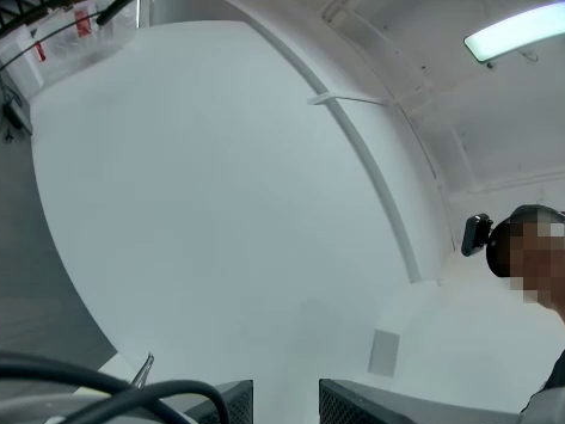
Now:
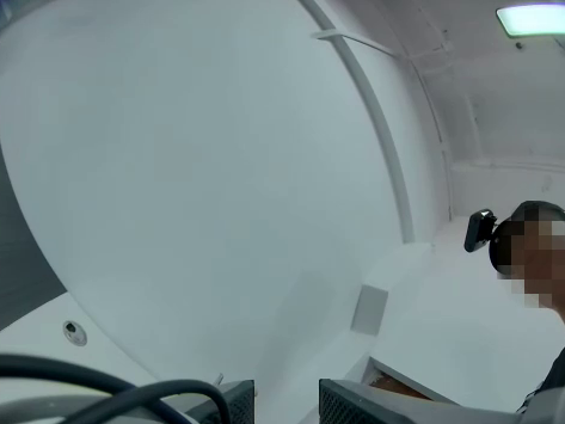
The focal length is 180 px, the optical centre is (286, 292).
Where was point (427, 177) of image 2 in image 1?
[425, 216]
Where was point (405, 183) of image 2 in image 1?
[405, 229]
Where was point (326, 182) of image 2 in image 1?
[334, 243]
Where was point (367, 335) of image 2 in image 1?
[383, 376]
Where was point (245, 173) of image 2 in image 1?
[266, 247]
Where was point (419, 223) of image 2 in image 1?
[423, 262]
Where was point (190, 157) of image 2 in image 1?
[219, 236]
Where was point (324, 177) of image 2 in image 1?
[332, 240]
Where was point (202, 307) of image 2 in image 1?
[235, 363]
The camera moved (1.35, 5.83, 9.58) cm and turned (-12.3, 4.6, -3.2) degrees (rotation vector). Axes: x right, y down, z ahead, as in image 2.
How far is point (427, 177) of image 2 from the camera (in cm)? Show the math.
In image 1: (425, 216)
Lens distortion: too large to triangulate
Depth ≈ 90.8 cm
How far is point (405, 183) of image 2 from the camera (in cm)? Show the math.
In image 1: (405, 229)
Lens distortion: too large to triangulate
Depth ≈ 77.4 cm
